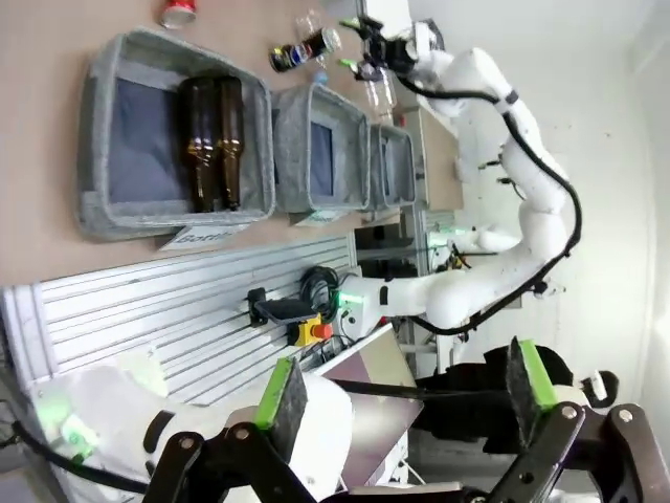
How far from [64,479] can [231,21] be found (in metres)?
0.787

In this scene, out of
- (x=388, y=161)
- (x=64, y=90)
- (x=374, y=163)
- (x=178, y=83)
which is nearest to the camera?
(x=64, y=90)

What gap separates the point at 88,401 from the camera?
16.54 inches

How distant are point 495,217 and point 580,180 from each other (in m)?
0.879

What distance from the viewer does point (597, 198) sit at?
2.775 metres

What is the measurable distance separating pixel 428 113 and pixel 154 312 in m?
1.954

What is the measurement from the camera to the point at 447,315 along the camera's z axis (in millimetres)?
972

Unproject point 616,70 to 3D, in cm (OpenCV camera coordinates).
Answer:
(248.7, -165.0, 239.4)

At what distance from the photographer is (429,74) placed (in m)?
0.758

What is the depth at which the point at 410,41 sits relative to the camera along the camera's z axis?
0.685 meters

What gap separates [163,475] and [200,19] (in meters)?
0.629

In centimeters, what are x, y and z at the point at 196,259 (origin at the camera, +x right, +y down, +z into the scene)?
(-26.4, 0.4, 69.0)

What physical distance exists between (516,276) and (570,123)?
9.187ft

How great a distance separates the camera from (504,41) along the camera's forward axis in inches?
105.66

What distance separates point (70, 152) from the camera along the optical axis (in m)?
0.340

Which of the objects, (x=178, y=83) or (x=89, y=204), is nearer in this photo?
(x=89, y=204)

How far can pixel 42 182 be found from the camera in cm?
31.2

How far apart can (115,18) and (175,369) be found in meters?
0.577

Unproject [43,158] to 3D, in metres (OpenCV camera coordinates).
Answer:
(-0.312, -0.105, 0.310)

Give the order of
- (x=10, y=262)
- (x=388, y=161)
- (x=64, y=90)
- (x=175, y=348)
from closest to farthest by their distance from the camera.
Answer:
(x=10, y=262) → (x=64, y=90) → (x=175, y=348) → (x=388, y=161)

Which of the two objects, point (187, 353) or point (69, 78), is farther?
point (187, 353)

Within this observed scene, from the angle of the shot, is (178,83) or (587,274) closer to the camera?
(178,83)

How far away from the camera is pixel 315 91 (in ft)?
2.088
